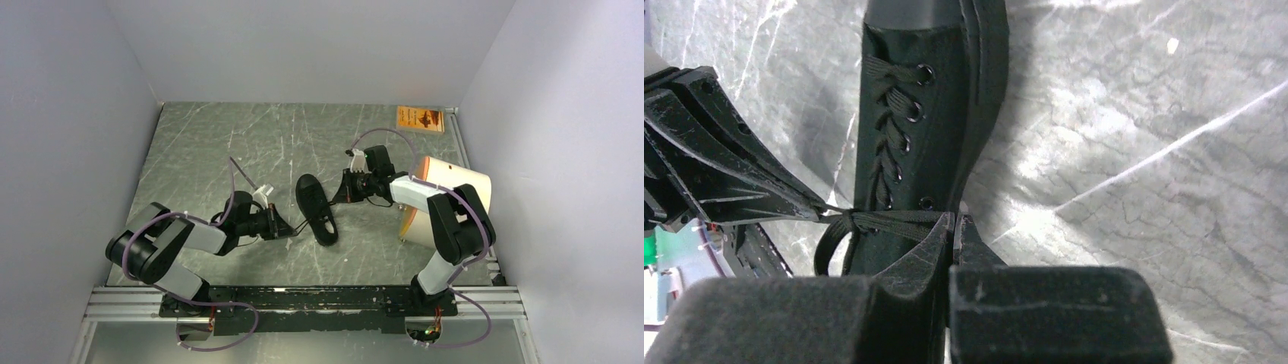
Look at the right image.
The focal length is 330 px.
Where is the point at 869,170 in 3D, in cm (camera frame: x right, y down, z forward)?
(-5.7, -0.5, 18.4)

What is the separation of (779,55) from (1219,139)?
33.9 centimetres

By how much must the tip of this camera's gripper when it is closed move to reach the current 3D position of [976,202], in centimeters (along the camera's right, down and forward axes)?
(0.9, -0.6, 4.6)

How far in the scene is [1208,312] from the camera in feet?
0.442

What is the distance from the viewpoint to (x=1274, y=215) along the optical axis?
0.118 meters

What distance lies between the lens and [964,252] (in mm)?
96

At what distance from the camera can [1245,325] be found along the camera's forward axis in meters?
0.128

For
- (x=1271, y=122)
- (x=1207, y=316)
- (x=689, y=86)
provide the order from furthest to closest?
(x=689, y=86) → (x=1207, y=316) → (x=1271, y=122)

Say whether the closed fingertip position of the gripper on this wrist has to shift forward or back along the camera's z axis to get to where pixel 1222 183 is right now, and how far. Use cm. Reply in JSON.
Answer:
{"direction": "back", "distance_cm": 2.4}

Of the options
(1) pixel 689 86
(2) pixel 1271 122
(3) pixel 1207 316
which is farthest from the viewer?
(1) pixel 689 86

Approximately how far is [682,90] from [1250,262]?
316 millimetres

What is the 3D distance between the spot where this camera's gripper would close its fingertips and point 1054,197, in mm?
51

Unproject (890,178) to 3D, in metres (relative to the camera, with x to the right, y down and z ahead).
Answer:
(-0.041, -0.001, 0.166)

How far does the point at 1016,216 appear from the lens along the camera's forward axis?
181 millimetres

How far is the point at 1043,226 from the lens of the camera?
17.2 cm

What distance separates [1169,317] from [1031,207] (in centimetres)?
7.8

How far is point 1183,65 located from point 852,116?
21.2 cm

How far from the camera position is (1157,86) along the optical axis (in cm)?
13.2

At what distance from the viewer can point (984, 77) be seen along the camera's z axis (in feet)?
0.482

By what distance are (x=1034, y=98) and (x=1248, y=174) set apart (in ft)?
0.300

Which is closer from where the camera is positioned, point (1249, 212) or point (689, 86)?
point (1249, 212)

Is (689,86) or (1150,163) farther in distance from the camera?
(689,86)

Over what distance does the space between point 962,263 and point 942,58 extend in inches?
3.57

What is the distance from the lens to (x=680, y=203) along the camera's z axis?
235 millimetres

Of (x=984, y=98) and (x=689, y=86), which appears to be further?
(x=689, y=86)

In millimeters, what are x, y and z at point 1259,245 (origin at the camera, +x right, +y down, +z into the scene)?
(107, 24, 121)

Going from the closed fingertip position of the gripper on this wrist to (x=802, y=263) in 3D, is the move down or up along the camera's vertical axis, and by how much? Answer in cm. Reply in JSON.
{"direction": "down", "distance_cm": 6.8}
